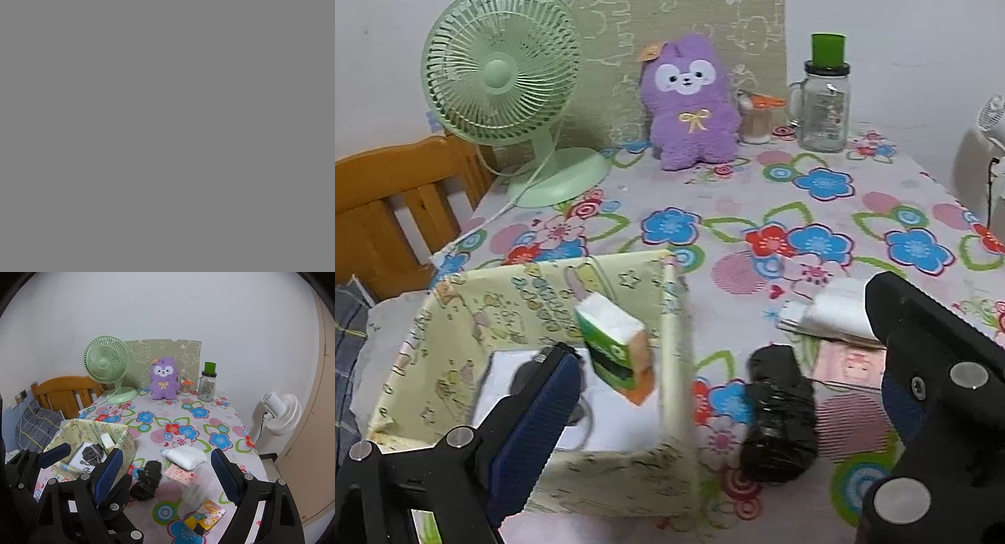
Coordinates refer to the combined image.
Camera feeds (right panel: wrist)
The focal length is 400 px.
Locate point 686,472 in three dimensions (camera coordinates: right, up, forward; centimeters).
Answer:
(0.5, -10.0, 18.1)

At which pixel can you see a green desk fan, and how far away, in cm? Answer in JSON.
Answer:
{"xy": [505, 84], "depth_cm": 40.9}

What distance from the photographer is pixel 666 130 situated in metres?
0.565

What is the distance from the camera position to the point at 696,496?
0.200 m

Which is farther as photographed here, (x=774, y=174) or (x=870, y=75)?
(x=870, y=75)

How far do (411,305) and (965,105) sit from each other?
1167mm

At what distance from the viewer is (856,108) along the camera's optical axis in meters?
0.669

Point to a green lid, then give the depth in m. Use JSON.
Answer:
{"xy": [828, 51], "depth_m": 0.483}

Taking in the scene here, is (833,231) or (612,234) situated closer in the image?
(833,231)

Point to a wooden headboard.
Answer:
(362,213)

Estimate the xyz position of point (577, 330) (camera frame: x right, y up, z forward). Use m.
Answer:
(-0.075, -0.048, 0.316)

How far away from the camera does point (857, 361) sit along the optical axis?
27.9 cm

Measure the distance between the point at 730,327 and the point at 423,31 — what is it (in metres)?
0.718

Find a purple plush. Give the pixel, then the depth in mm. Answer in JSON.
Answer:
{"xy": [689, 104], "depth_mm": 548}

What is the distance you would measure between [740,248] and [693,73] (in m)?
0.307

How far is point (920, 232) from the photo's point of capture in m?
0.395

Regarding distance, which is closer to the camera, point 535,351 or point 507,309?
point 507,309

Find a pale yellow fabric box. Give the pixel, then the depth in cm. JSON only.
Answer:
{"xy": [517, 305], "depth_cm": 30.3}

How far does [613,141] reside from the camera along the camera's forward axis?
70.5cm

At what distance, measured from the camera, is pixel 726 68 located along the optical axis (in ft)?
1.887

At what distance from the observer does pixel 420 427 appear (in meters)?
0.223

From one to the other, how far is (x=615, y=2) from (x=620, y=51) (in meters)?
0.089
